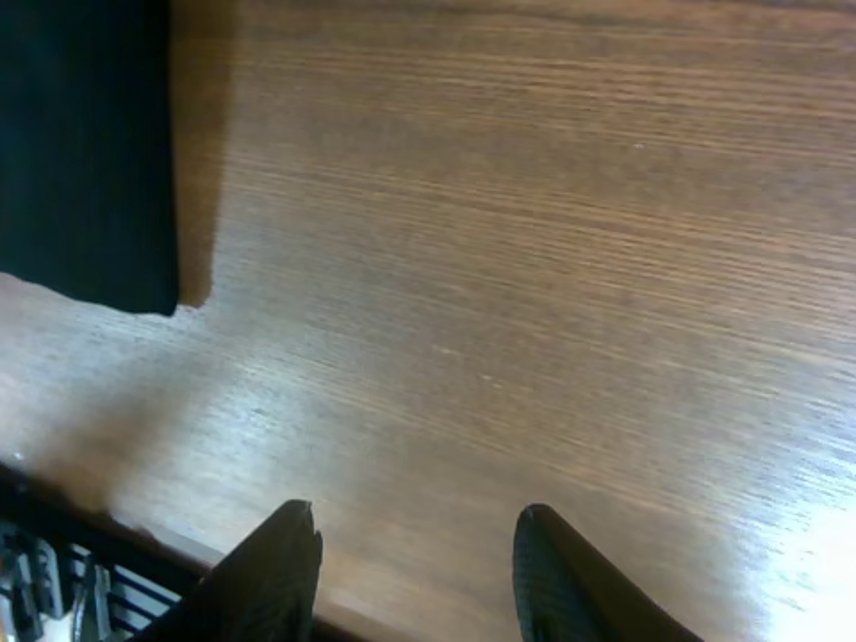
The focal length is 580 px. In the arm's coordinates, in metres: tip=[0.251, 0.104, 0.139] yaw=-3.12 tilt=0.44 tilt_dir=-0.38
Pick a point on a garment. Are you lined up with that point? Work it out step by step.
Garment: at (13, 157)
Going straight down, the gripper lands at: (567, 318)
Offset right in the picture ≈ -0.288 m
Offset up in the picture ≈ 0.062 m
Picture right, in the arm's axes = (cos(yaw), sin(yaw)) = (cos(-3.12), sin(-3.12)) = (-1.000, -0.022)
Picture up, in the arm's axes = (-sin(yaw), cos(yaw)) = (0.022, -1.000)
Move = offset right × picture right + offset up × picture up = -0.288 × (-1.000, -0.022) + 0.062 × (0.022, -1.000) = (0.289, -0.056) m
Goal = tip + move = (0.251, 0.104) + (0.289, -0.056) = (0.540, 0.048) m
Distance to move = √(0.289² + (-0.056)²) = 0.294 m
Lined up (within 0.02 m)? 0.294 ≥ 0.02, so no
